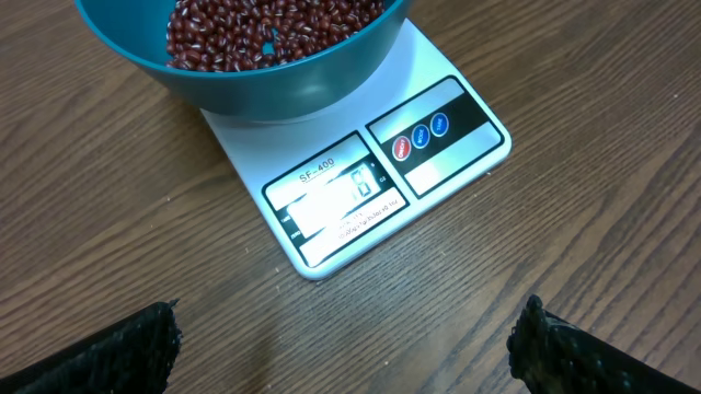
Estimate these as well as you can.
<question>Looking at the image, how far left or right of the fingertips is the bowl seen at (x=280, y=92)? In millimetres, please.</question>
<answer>It's 29mm left.</answer>
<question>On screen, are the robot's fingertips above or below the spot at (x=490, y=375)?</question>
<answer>In the frame, the robot's fingertips are above the spot at (x=490, y=375).</answer>
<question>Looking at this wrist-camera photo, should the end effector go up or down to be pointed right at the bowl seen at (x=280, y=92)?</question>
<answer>Up in the wrist-cam view.</answer>
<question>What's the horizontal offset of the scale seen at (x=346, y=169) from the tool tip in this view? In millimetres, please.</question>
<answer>Estimate: 2mm left.</answer>
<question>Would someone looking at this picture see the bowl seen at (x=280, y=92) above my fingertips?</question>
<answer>Yes.</answer>
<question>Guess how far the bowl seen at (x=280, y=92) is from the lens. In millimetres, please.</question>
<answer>The bowl seen at (x=280, y=92) sits about 152mm away.</answer>
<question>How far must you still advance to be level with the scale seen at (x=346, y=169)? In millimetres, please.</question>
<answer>Looks like 125mm.</answer>
